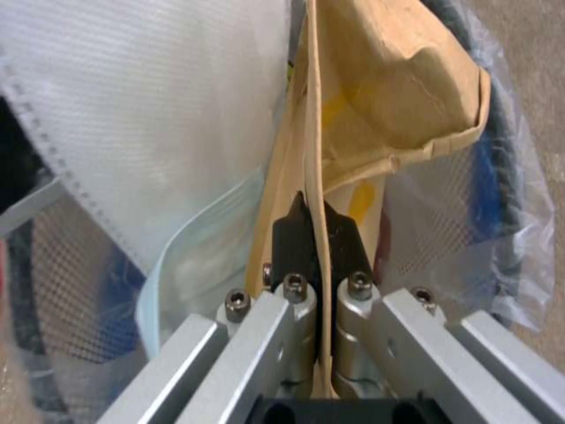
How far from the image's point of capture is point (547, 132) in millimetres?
511

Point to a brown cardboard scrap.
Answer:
[376, 99]

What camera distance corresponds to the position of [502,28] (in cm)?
57.0
